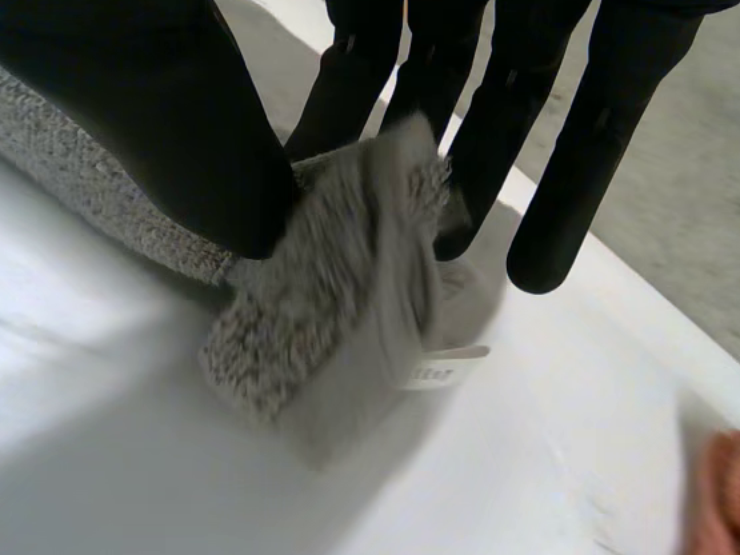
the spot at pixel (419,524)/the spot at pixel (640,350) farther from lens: The spot at pixel (640,350)
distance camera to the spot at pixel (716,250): 48.6 cm
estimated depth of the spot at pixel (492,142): 13.2 cm
